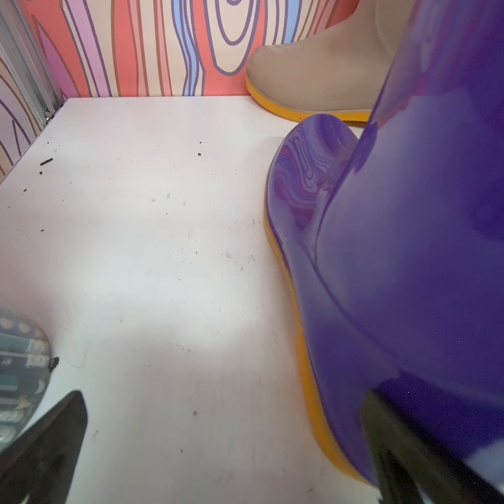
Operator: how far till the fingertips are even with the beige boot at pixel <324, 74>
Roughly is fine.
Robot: 0.27 m.
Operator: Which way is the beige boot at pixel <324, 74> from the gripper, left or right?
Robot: Right.
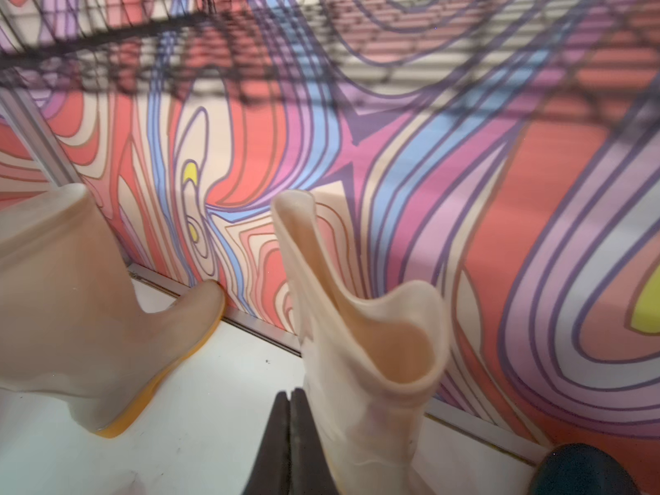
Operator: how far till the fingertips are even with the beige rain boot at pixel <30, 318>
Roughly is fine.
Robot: 0.13 m.
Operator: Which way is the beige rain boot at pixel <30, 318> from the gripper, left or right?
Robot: Left.
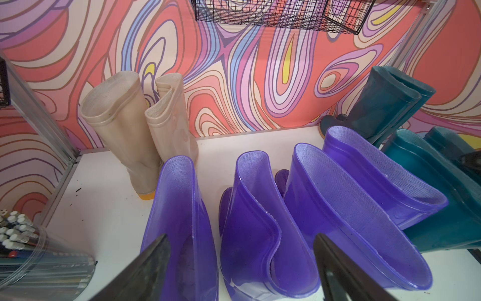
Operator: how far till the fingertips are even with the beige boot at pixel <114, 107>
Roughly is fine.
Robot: 0.21 m.
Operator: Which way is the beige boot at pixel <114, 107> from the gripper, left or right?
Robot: Left.
